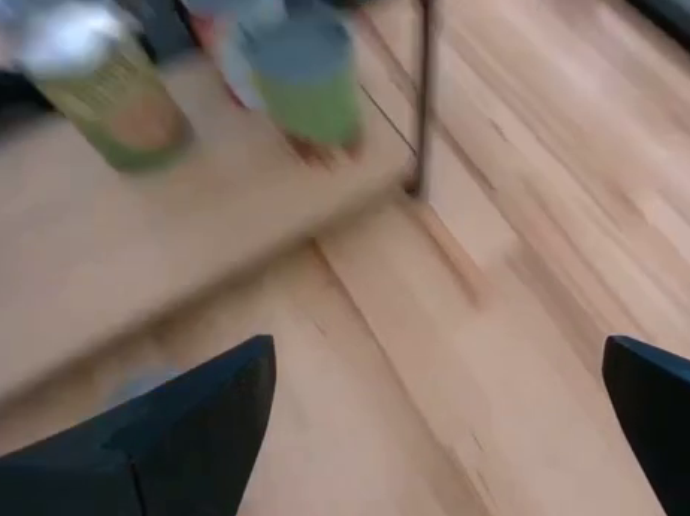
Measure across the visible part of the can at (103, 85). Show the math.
Real size ≈ 6.3 cm
Opposite edges: (68, 117), (143, 51)
Size in the image = √((143 − 68)² + (117 − 51)²) = 100 px
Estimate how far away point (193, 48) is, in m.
0.432
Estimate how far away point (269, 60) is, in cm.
29.1
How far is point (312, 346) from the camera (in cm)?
34.7
